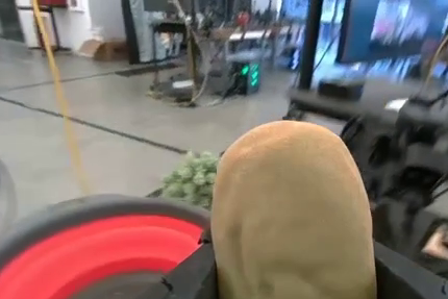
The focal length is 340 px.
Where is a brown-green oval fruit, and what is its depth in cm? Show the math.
Position in the image: (294, 251)
Edges: (216, 254), (372, 243)
Size in pixels = sqrt((372 - 216)^2 + (254 - 243)^2) = 156 px
Real size: about 4.0 cm
Depth = focal length * real size / size in pixels = 340 * 4.0 / 156 = 8.7 cm
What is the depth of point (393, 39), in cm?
101.8
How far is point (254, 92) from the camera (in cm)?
505.1
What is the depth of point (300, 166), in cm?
8.1
